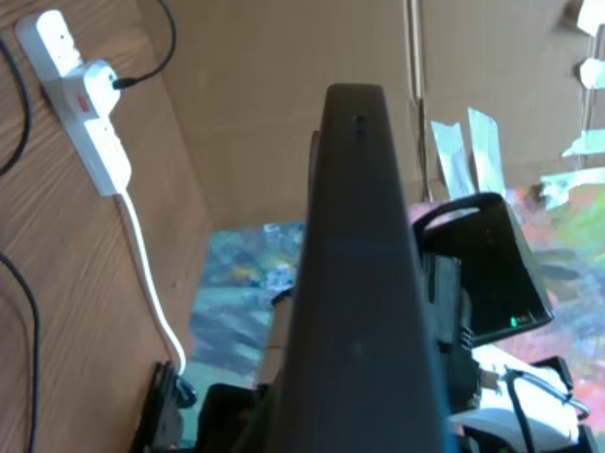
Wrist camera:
Operator: What's the range from the camera to point (92, 445)?
Robot: 50.8 cm
Operator: What depth would a depth sensor at the camera report for point (502, 290)?
Robot: 21.8 cm
Operator: Work out how far point (92, 445) is from point (485, 69).
Robot: 79.5 cm
Operator: Tell me the distance from the viewpoint to point (166, 374).
Robot: 67.8 cm
Operator: What's the depth to point (485, 69)?
Robot: 85.5 cm
